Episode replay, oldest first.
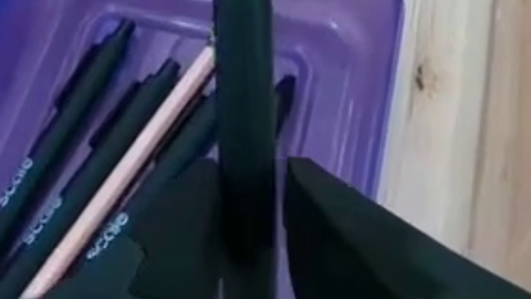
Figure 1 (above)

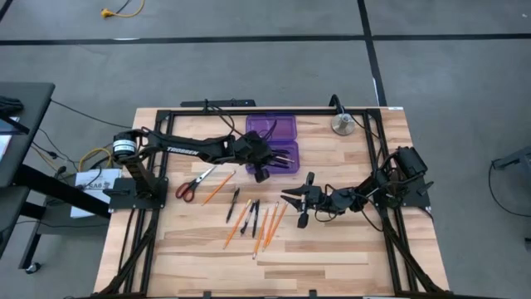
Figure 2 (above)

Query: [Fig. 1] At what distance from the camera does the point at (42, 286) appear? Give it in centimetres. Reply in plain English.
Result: The z-distance from the camera to the point at (42, 286) is 18.9 centimeters.
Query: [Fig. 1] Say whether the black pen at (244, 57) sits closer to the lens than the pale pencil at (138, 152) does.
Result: Yes.
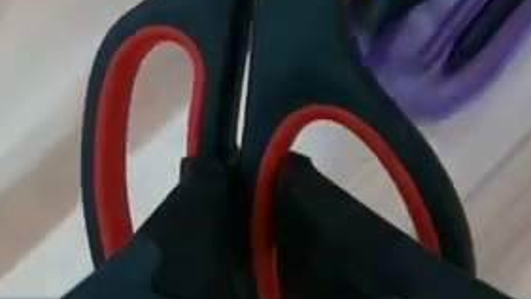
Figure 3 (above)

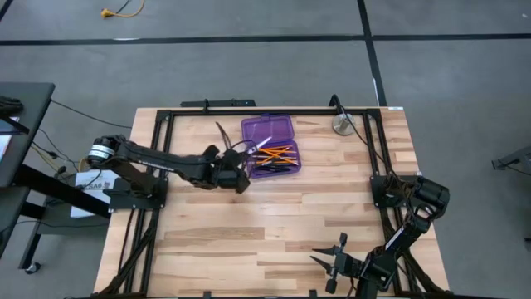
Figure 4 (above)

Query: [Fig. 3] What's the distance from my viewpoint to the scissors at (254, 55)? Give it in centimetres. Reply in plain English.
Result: From where the picture was taken, the scissors at (254, 55) is about 9.5 centimeters away.
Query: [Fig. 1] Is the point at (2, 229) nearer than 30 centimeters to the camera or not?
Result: Yes.
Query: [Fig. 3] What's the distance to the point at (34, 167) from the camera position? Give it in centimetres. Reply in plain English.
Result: The point at (34, 167) is at a depth of 25.1 centimeters.
